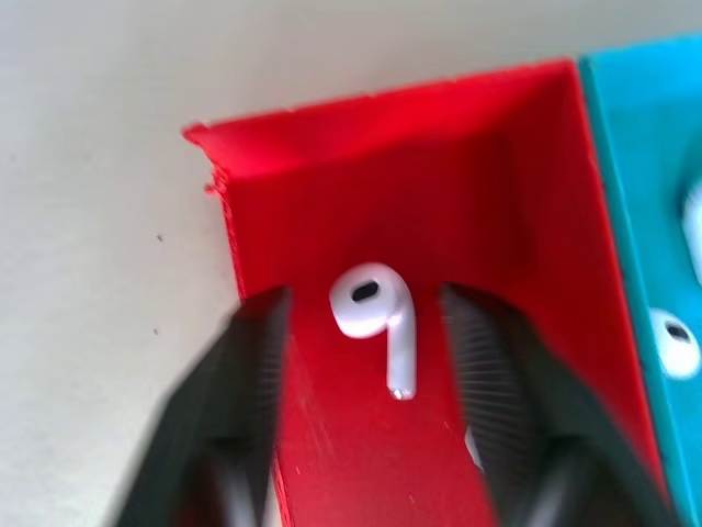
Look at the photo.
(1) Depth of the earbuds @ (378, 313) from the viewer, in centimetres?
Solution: Approx. 10.3cm
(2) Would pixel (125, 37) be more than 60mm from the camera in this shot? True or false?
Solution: True
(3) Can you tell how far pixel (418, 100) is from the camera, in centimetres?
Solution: Approx. 9.0cm
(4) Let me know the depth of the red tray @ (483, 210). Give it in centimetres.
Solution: Approx. 11.3cm
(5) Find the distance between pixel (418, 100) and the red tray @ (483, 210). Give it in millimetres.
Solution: Approx. 37mm
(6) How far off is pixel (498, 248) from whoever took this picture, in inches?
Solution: Approx. 4.4in
